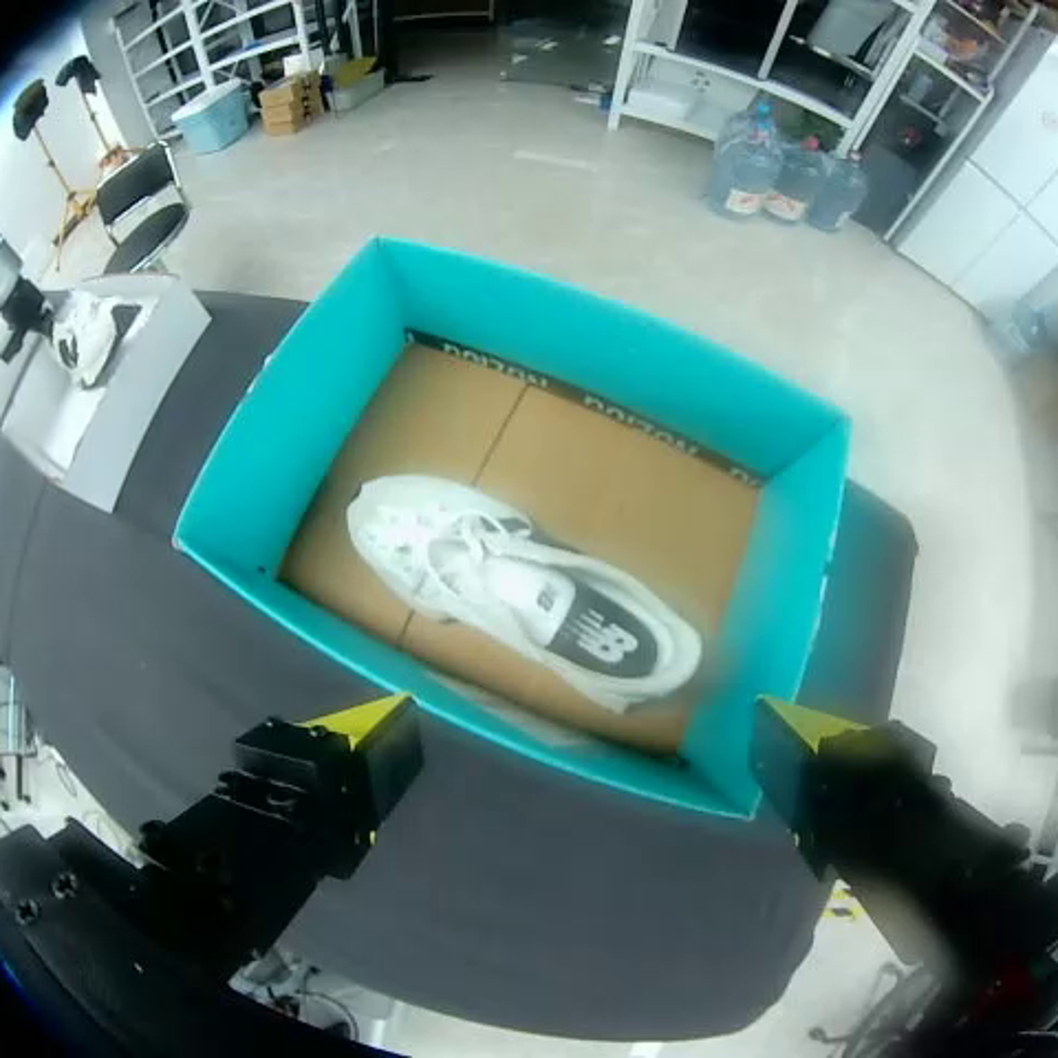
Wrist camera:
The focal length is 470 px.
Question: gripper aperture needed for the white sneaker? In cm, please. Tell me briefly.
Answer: Best guess: 7.4 cm.

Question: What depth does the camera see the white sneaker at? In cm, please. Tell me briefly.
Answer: Depth: 30.9 cm.

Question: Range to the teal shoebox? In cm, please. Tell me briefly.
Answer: Depth: 35.1 cm.

